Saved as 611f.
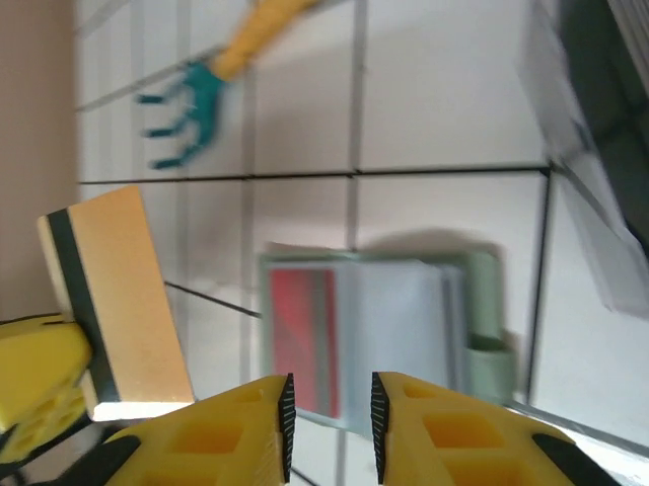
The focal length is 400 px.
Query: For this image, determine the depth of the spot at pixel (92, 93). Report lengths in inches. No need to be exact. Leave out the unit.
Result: 20
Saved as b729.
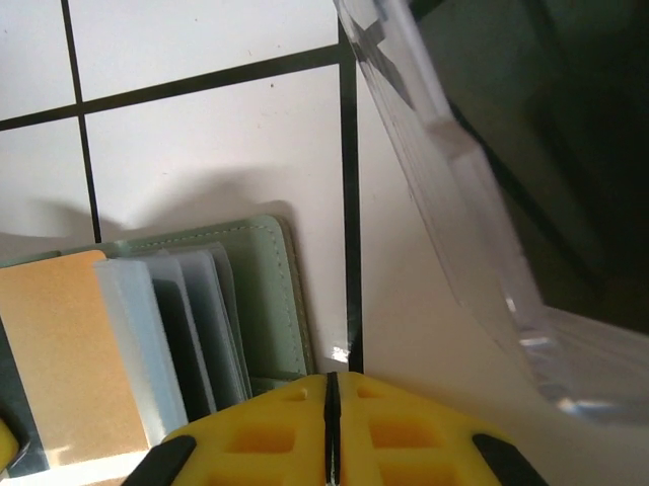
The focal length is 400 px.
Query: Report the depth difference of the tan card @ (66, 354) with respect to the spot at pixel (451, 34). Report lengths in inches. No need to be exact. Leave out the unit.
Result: 2
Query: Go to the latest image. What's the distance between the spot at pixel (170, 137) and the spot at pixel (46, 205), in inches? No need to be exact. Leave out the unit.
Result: 3
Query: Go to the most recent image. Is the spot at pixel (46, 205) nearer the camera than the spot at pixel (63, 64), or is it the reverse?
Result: spot at pixel (63, 64)
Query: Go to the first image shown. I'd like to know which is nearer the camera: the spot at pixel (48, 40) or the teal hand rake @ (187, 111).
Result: teal hand rake @ (187, 111)
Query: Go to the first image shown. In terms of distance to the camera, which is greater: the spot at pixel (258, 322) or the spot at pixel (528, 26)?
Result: spot at pixel (258, 322)
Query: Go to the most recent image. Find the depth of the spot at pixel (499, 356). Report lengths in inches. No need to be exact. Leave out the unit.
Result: 3
